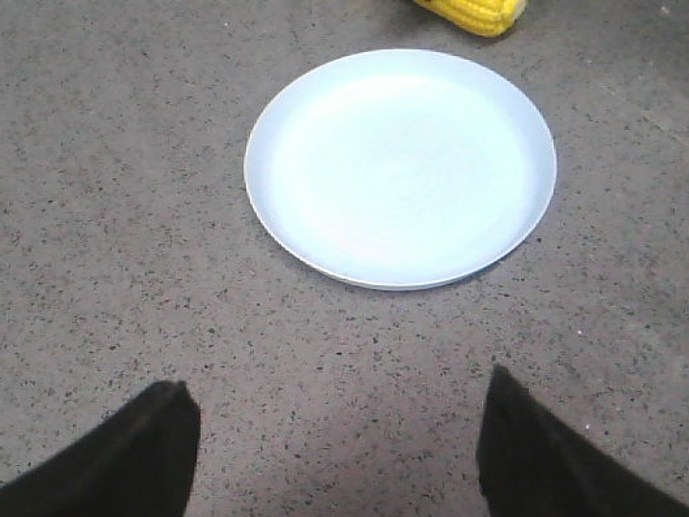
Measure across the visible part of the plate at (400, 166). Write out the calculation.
Actual size ≈ 18.1 cm
Edges: (245, 169), (555, 169)
Size in pixels = 555 - 245 = 310 px
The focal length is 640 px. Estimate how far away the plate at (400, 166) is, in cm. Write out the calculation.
Depth = focal length * actual size / size in pixels = 640 * 18.1 / 310 = 37.4 cm
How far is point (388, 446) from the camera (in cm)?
30.9
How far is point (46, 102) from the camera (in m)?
0.452
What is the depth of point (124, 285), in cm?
36.7
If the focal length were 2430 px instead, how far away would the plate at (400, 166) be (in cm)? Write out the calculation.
Depth = focal length * actual size / size in pixels = 2430 * 18.1 / 310 = 141.9 cm
